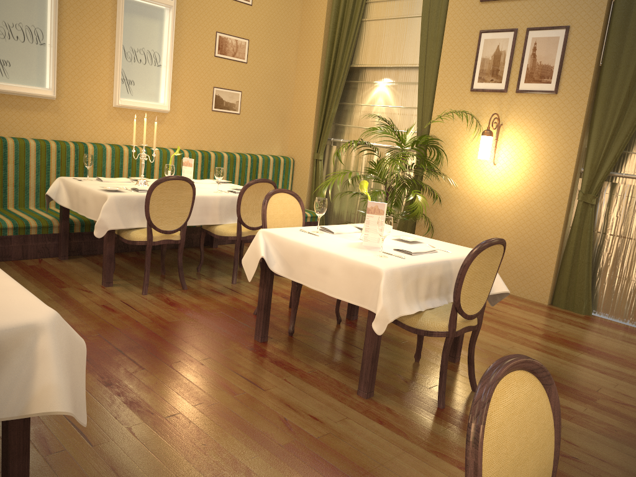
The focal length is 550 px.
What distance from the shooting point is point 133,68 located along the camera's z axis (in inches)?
242

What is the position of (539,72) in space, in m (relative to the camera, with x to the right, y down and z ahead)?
(2.14, -1.61, 5.32)

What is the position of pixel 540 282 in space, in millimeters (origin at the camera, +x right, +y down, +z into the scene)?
(2193, 439, 5441)

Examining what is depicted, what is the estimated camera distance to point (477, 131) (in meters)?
5.83

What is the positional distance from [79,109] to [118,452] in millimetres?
4449

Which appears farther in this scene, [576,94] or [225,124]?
[225,124]

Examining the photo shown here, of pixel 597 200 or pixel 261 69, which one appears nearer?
pixel 597 200

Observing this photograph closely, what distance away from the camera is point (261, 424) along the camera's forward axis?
264cm

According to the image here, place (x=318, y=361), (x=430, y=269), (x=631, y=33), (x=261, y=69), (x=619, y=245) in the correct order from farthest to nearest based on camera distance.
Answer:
(x=261, y=69)
(x=619, y=245)
(x=631, y=33)
(x=318, y=361)
(x=430, y=269)

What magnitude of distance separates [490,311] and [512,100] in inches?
85.0

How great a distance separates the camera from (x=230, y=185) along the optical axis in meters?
5.80

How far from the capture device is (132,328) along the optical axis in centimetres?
363

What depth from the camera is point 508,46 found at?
5.53 metres

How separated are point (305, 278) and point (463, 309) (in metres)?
0.91

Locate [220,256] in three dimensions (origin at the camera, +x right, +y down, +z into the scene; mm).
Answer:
(-1035, 189, 5867)

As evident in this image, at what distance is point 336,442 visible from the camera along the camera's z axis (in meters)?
2.56

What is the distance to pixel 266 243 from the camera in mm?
3434

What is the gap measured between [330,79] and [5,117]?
12.6ft

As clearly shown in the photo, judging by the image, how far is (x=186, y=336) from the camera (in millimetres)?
3592

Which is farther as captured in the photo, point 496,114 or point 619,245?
point 496,114

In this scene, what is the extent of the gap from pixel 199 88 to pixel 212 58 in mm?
414

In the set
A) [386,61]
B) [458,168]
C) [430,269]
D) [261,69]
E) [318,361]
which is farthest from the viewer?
[261,69]

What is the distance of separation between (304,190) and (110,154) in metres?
2.74
